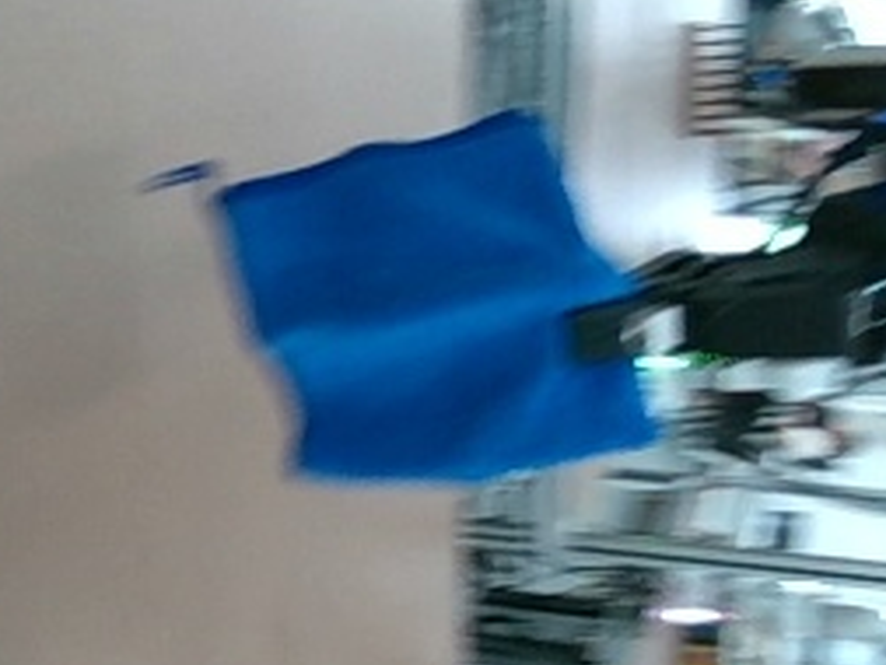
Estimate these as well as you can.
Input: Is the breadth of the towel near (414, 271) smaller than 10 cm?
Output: No
